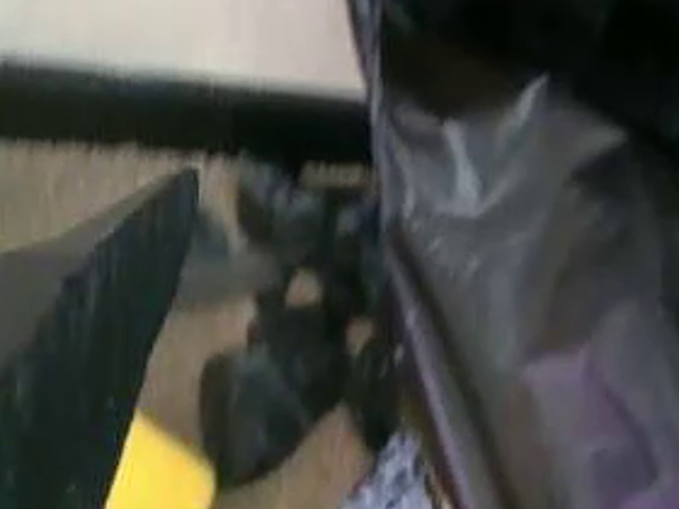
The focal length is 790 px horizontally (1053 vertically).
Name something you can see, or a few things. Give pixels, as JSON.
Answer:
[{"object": "bag", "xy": [588, 342]}]

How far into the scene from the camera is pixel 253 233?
1.675 feet

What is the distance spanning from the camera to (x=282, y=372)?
1.572ft

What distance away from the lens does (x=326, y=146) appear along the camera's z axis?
0.526 m

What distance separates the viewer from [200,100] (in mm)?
488

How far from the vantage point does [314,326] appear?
0.496 metres

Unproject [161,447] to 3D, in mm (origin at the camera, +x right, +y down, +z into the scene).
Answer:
(-86, 71, 409)

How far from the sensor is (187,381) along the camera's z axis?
0.464 metres

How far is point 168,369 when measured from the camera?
18.31 inches

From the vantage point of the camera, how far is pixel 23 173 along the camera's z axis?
0.485 m

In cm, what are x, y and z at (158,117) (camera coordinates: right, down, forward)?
(-10.7, -6.3, 49.2)
